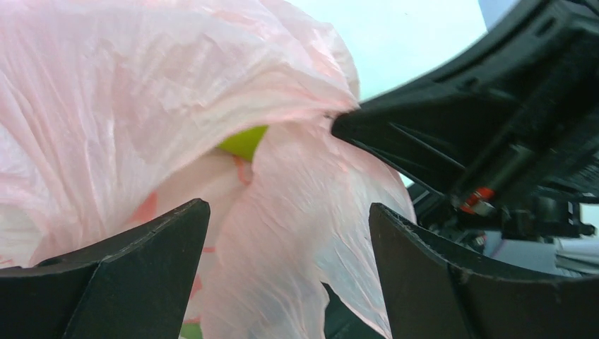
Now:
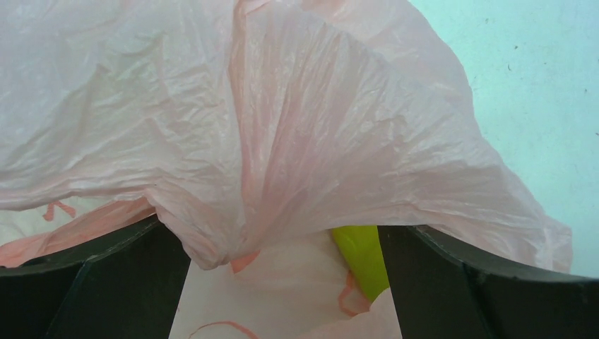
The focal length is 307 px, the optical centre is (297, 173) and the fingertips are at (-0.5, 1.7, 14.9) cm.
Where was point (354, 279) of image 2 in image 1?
[240, 158]
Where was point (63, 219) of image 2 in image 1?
out of view
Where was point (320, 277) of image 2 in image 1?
[217, 174]
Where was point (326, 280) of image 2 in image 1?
[223, 173]
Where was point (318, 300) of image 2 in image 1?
[227, 188]
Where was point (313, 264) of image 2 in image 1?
[204, 169]
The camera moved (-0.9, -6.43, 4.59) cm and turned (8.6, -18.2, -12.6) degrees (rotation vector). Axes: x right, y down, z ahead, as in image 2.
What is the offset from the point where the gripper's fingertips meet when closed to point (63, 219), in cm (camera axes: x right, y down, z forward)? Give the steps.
Match in image 1: out of view, so can't triangulate
Depth ~ 21.2 cm
Right of the camera ~ -16.5 cm
Down from the camera ~ 3.3 cm
From the fingertips = (right, down, depth) - fingertips = (-16.5, 3.3, 21.2) - (-0.5, 1.7, 14.9) = (-16.0, 1.6, 6.3) cm
Between the fingers? no
